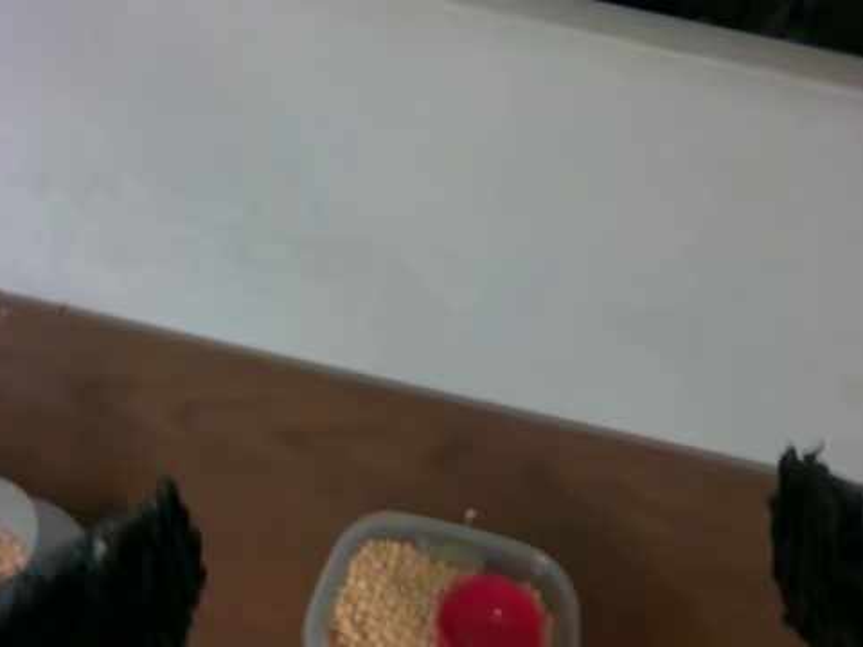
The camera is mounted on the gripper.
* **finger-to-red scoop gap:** 12.4 inches
